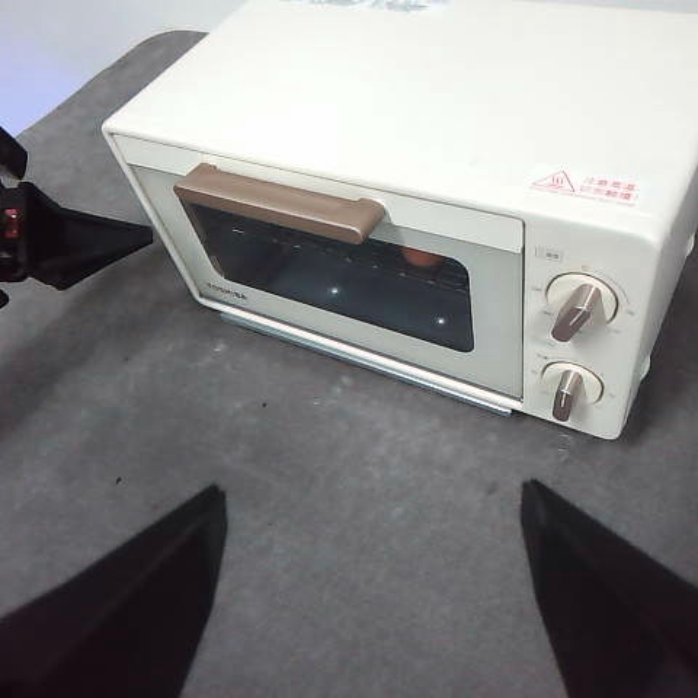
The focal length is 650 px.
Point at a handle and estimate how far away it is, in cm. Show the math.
Pixel: (320, 214)
Opposite edges: (274, 222), (282, 185)
Apparent size = √((282 - 274)² + (222 - 185)²) = 38 px
Physical size ≈ 2.3 cm
Distance = focal length × physical size / apparent size = 650 × 2.3 / 38 = 39.3 cm
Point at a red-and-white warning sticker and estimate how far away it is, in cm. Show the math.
Pixel: (569, 182)
Opposite edges: (532, 176), (640, 193)
Apparent size = √((640 - 532)² + (193 - 176)²) = 109 px
Physical size ≈ 5.2 cm
Distance = focal length × physical size / apparent size = 650 × 5.2 / 109 = 31.0 cm
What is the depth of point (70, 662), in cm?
7.1
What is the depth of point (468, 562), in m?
0.420
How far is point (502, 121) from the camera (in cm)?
36.5
